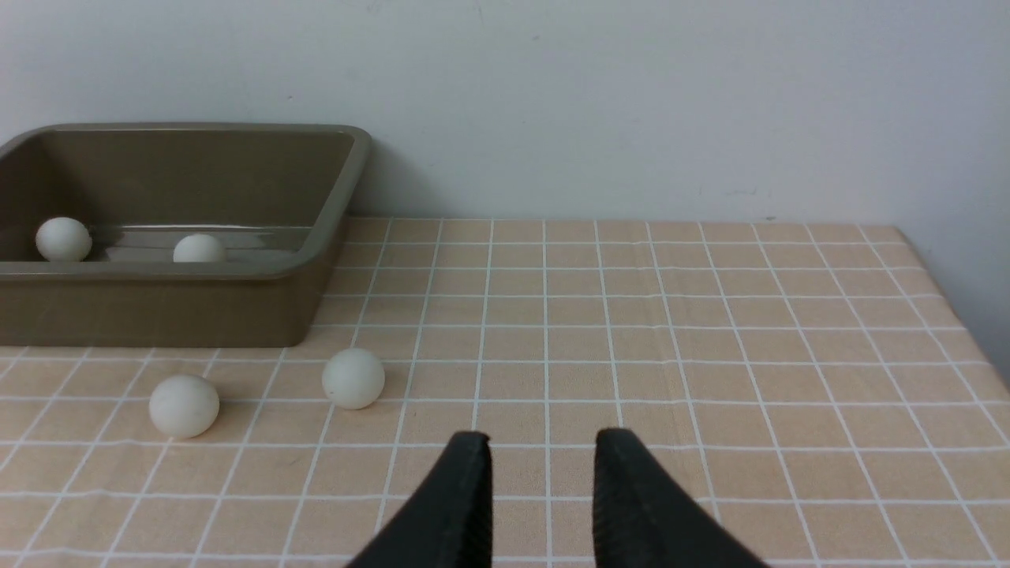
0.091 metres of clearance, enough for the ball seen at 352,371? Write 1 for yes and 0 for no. 1
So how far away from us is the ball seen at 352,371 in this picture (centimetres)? 46.3
